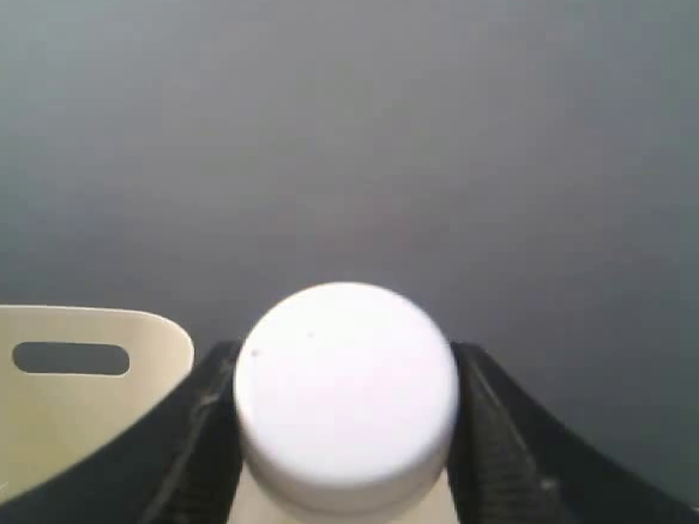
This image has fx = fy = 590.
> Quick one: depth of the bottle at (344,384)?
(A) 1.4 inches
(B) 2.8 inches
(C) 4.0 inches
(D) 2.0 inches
(C) 4.0 inches
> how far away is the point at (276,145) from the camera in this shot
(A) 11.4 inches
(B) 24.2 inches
(B) 24.2 inches
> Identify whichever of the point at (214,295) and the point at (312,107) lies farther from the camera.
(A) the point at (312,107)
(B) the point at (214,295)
(B) the point at (214,295)
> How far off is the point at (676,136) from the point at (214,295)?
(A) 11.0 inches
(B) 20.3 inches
(B) 20.3 inches
